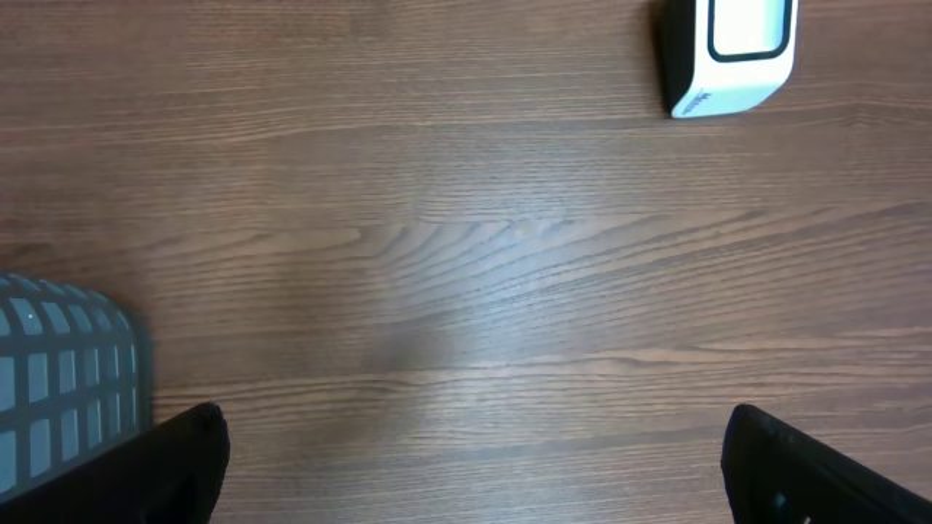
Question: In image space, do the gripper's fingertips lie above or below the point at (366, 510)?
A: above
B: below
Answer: A

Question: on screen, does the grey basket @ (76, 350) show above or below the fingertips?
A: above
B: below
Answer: A

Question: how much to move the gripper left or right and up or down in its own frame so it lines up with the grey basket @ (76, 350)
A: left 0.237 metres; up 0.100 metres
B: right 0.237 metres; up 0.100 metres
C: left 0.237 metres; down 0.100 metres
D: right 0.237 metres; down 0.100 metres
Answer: C

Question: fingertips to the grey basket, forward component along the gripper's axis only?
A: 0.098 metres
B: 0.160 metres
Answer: B

